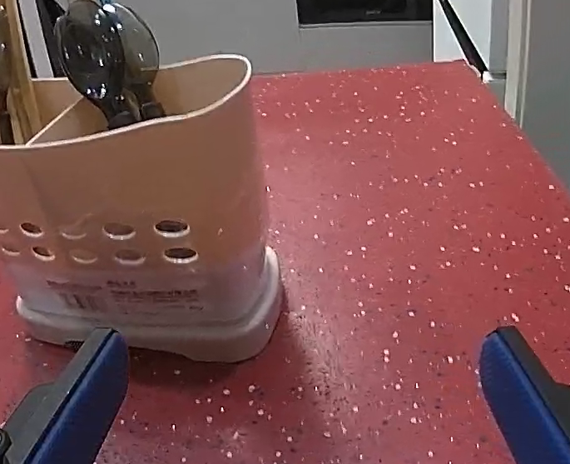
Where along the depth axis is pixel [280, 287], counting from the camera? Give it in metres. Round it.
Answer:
0.28m
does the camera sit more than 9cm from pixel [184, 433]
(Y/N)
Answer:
Y
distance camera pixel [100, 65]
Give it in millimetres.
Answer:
226mm
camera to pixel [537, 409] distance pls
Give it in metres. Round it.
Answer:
0.08m
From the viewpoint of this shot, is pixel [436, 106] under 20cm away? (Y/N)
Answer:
N
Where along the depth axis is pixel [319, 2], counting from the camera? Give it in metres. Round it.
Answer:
1.86m
